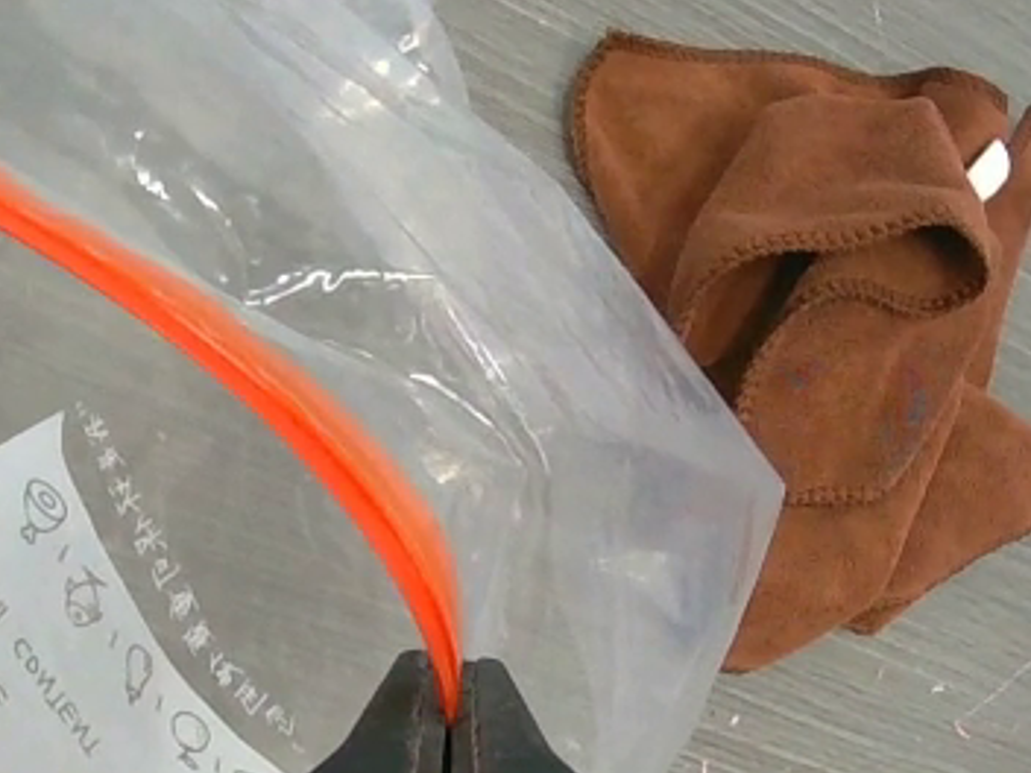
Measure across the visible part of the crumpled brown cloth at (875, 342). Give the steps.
Physical size ≈ 19.9 cm
Opposite edges: (788, 53), (946, 577)
Size in the image = √((946 - 788)² + (577 - 53)²) = 547 px
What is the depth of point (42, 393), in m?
0.326
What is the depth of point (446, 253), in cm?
35.5
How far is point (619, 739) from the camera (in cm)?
35.6
